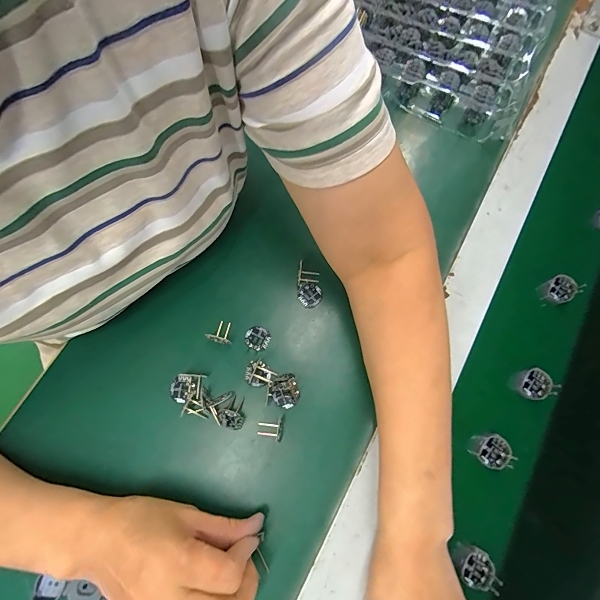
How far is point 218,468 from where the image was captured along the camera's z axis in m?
0.307

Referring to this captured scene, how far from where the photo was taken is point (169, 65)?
0.617 ft

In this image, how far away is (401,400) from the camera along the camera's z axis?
0.255 meters

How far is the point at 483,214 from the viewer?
38.0 cm

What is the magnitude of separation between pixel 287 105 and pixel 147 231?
137 millimetres

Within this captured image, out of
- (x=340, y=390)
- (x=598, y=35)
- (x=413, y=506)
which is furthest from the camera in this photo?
(x=598, y=35)

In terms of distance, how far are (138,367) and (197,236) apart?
0.137 m

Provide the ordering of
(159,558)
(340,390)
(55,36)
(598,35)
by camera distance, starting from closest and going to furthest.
(55,36), (159,558), (340,390), (598,35)

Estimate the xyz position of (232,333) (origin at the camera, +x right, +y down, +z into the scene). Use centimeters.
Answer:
(-6.6, 3.3, 33.9)

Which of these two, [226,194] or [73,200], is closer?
[73,200]

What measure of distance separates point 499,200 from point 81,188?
15.51 inches

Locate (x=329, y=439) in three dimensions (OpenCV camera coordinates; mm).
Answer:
(27, 126, 314)

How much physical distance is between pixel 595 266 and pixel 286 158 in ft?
1.294

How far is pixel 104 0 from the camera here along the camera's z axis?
16.1cm

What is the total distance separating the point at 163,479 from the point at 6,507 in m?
0.105

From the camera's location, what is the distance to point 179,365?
0.329 m

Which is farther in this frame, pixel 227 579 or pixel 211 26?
pixel 227 579

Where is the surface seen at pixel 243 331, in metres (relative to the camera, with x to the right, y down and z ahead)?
(-0.055, 0.031, 0.340)

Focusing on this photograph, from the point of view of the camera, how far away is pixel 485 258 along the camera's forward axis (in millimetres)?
357

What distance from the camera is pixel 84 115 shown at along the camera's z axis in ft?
0.624

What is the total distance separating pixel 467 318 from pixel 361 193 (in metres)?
0.193

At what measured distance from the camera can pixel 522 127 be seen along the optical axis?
1.355ft

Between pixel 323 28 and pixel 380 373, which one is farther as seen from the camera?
pixel 380 373
